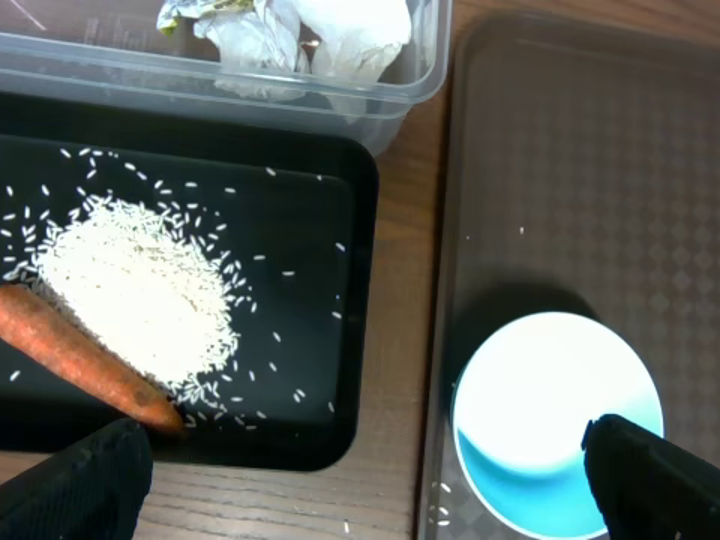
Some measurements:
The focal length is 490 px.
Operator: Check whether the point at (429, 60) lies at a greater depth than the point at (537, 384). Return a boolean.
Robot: False
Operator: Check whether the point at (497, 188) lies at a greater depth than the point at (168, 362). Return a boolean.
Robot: True
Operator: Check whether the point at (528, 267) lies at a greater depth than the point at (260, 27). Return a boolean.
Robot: True
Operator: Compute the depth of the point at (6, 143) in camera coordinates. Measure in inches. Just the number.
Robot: 11.8
